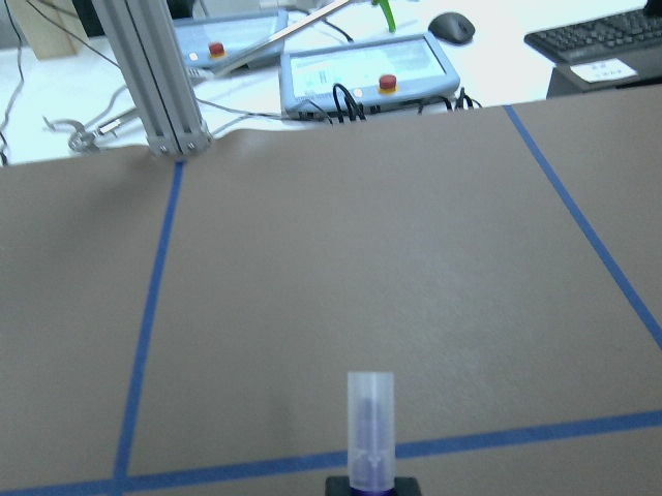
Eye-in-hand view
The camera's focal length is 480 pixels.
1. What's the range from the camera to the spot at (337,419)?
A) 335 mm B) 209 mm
A
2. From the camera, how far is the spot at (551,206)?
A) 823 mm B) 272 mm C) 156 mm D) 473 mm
D
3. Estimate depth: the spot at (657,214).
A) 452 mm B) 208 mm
A
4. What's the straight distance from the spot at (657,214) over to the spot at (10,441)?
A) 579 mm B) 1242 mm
A
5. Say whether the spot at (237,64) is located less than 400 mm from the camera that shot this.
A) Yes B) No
B
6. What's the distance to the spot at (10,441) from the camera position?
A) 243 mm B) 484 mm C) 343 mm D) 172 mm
C
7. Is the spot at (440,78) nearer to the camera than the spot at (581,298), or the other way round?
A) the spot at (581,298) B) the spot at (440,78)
A
